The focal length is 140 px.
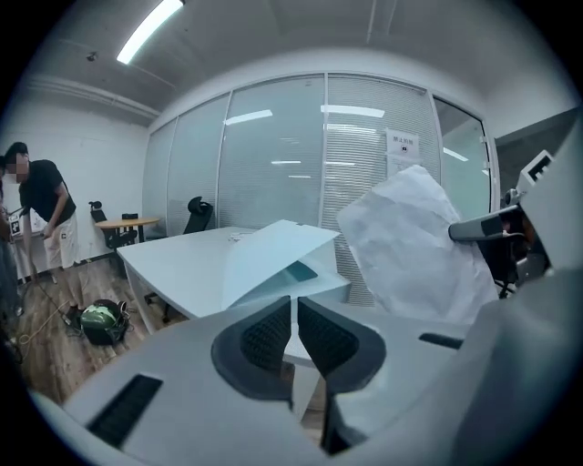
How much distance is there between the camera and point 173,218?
1.626 m

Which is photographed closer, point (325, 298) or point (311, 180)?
point (325, 298)

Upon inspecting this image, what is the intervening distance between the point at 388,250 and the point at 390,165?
1.156 meters

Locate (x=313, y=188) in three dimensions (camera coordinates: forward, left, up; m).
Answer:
(1.138, -0.171, 0.357)

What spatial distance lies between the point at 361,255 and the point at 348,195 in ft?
3.160

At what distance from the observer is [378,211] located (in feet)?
0.745

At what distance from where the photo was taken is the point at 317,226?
3.825 ft

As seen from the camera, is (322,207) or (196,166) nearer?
(322,207)

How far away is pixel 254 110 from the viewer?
1.162 meters

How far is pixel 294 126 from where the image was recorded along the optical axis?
1100 mm

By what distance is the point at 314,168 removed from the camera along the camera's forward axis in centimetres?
111.5

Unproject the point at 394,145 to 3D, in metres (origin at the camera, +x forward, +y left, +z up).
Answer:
(0.917, -0.873, 0.740)

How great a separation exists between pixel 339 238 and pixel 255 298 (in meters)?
1.026

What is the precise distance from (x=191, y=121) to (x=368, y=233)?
8.187ft

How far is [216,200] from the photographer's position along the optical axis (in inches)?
54.18

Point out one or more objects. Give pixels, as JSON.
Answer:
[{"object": "dark shirt", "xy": [44, 214]}]

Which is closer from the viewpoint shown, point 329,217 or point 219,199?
point 329,217

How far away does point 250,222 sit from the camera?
1.322 meters
